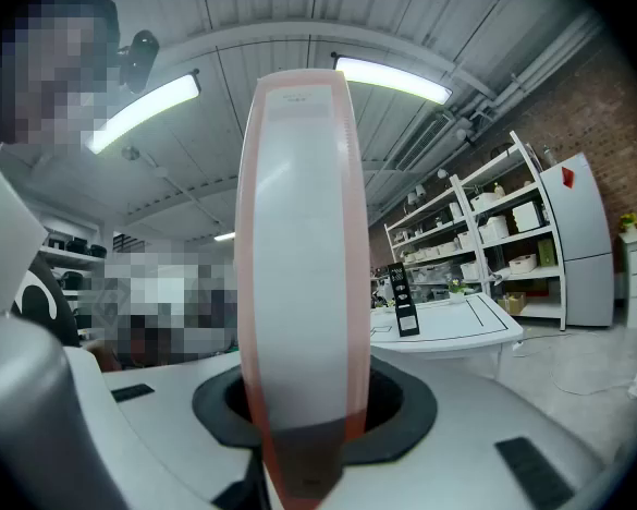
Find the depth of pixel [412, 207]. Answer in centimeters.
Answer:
~323 centimeters.
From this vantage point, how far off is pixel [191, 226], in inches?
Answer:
~134 inches.
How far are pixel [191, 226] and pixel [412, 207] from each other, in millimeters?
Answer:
~5133 millimeters.
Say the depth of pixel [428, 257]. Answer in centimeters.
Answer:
~265 centimeters.
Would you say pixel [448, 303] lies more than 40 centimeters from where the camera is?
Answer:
Yes.
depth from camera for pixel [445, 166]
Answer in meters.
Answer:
~2.41 meters.
